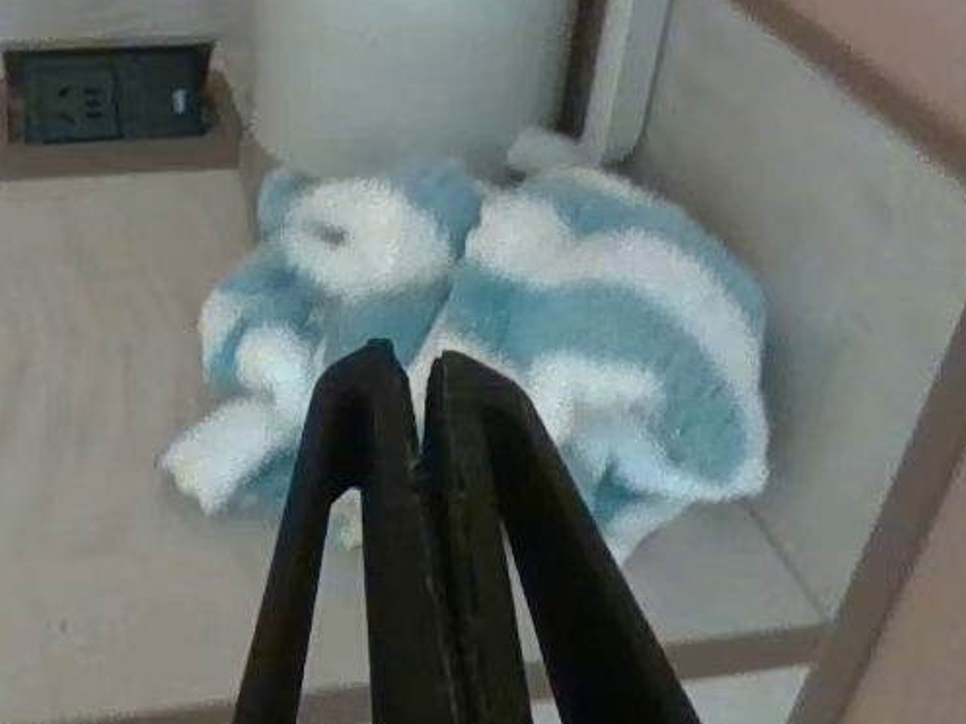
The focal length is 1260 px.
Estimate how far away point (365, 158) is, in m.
0.52
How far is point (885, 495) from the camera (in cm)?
37.8
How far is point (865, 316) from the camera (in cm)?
37.6
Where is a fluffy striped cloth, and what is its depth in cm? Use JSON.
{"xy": [561, 279], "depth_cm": 38.4}
